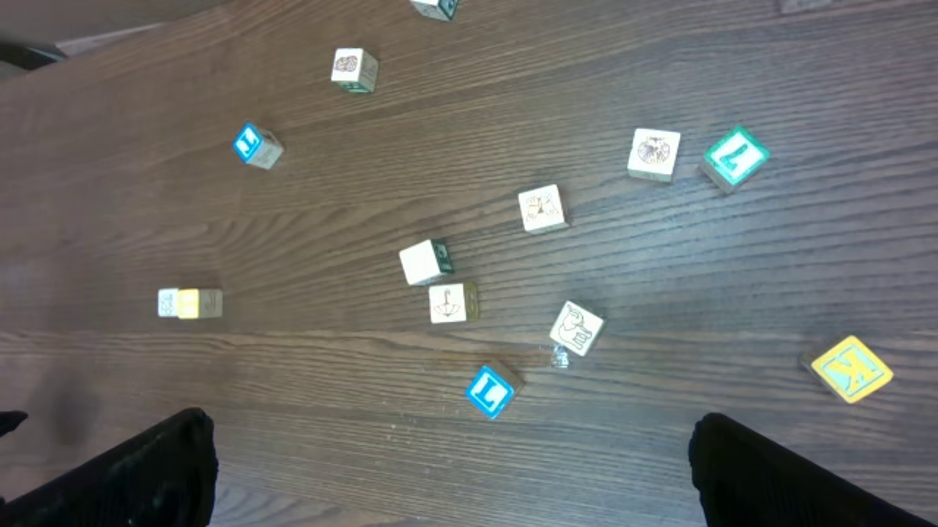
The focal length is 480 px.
[request] Next, the distance between the yellow cube located at (x=852, y=371) and the white cube located at (x=652, y=158).
[reply] 17.5 cm.
[request] Let's figure out how wide the white cube located at (x=652, y=158) is.
[reply] 2.8 cm.
[request] Could you estimate how far the white cube located at (x=652, y=158) is from the camera?
[reply] 32.8 cm.
[request] Estimate the distance between the camera and the yellow cube located at (x=852, y=371).
[reply] 27.8 cm.
